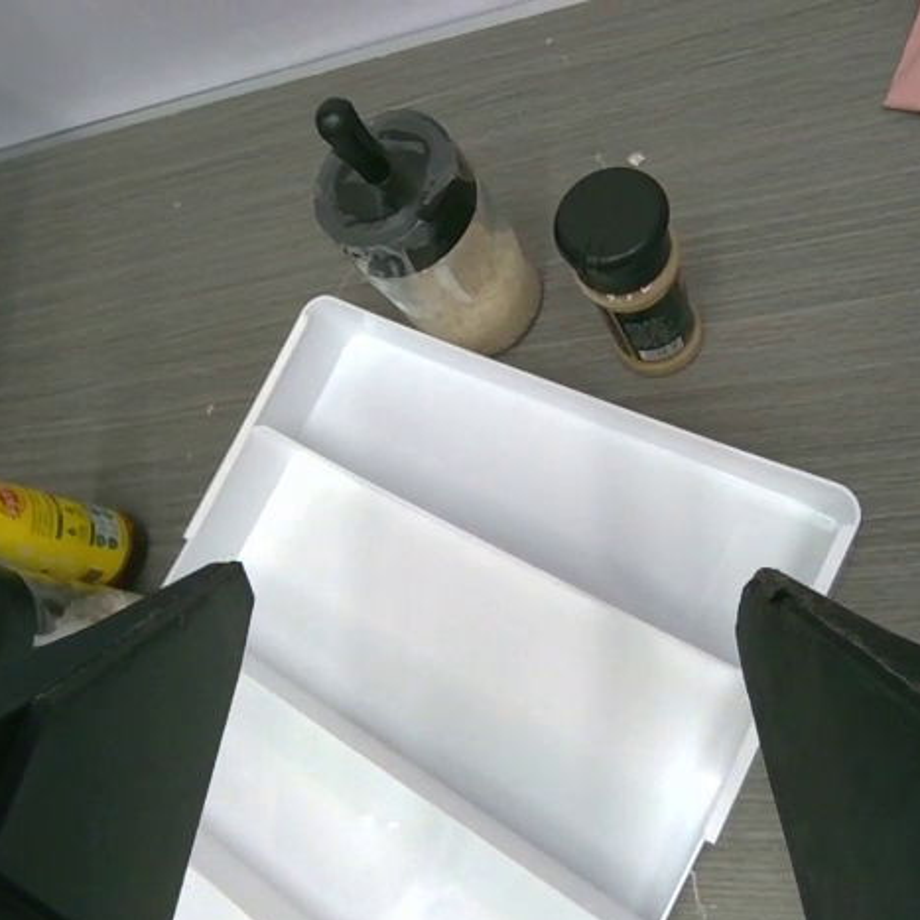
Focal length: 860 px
In three-dimensional space, how far apart are the smooth black cap at (613,207) and the white tray at (503,542)? Report lengths in millimeters. Just the number. -> 158
In three-dimensional space, how far apart are the black knobbed lid at (393,182) and the yellow label at (56,536)? Report lengths in millimeters. Just the number. -> 235
Is the black knobbed lid at (393,182) small enough across to fit a 130 mm opening? True or false? -> true
How far is the white tray at (503,542) from me, looking through this camera? Report lengths in millimeters. Just the number. -> 388
Width across the smooth black cap at (613,207), please. Report lengths in millimeters. Just the number. -> 40
